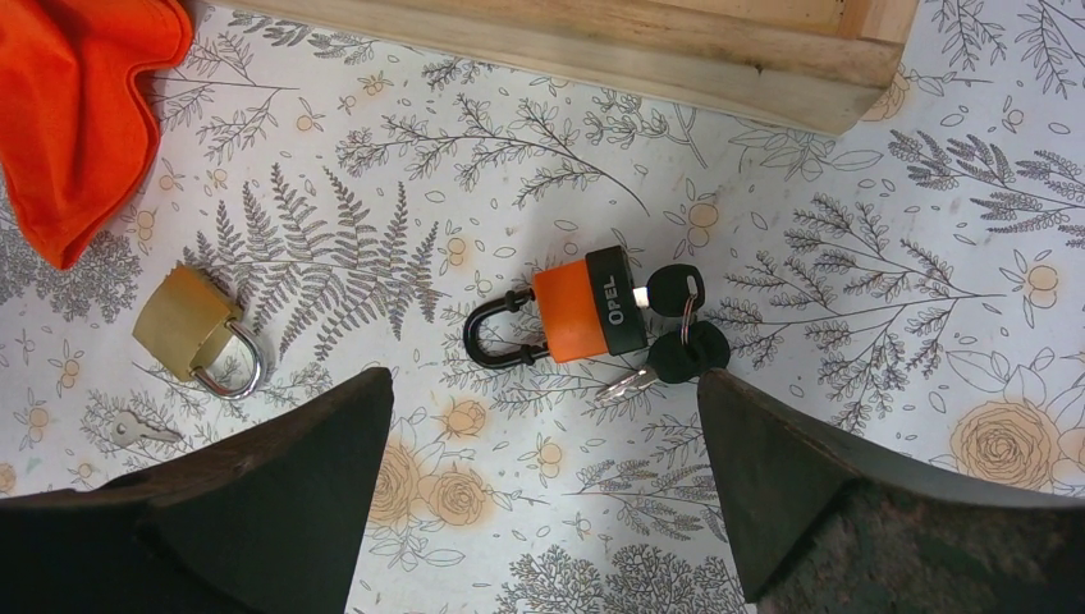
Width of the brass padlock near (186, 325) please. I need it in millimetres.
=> 68 mm
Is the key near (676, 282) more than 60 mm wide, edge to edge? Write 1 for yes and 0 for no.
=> 0
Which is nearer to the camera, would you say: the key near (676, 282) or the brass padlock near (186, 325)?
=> The key
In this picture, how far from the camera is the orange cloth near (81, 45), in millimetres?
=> 296 mm
